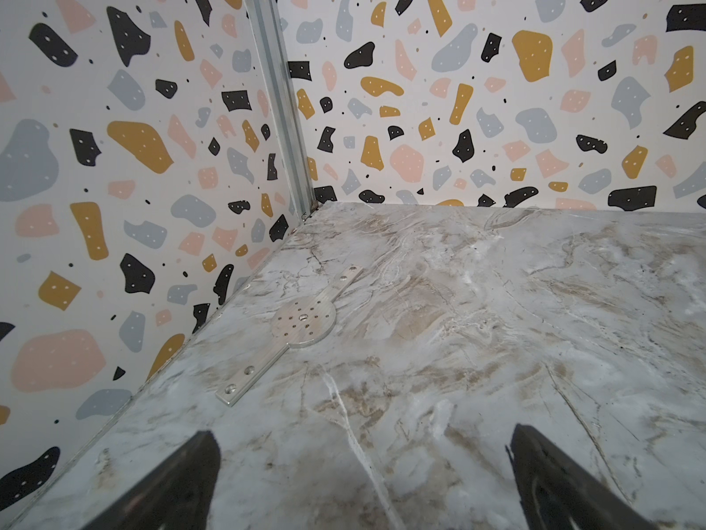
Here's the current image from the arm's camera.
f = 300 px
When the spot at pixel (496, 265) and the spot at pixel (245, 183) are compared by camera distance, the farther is the spot at pixel (245, 183).
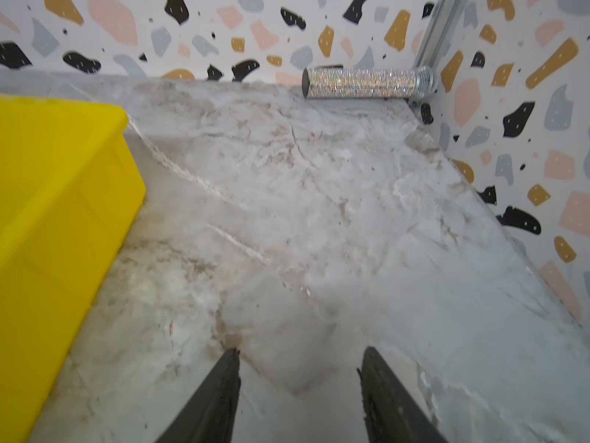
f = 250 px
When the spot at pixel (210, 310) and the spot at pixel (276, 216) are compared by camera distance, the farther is the spot at pixel (276, 216).
